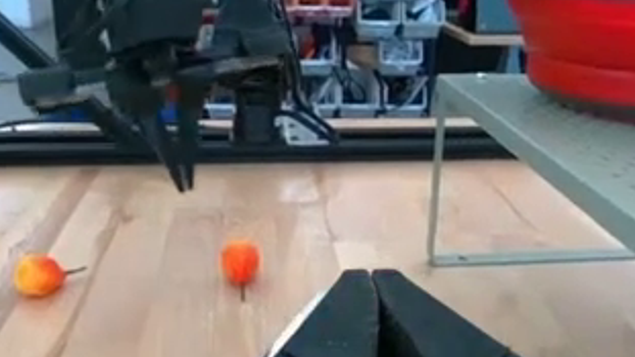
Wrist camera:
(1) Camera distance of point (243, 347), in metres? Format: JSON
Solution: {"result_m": 0.420}
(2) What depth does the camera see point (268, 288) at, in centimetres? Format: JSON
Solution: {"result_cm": 49.0}
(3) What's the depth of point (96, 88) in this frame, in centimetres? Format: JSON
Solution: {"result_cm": 44.8}
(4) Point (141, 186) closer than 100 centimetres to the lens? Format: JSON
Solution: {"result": true}
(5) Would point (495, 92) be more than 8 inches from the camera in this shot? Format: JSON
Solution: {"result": true}
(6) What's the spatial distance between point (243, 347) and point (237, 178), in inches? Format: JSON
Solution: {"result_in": 12.4}
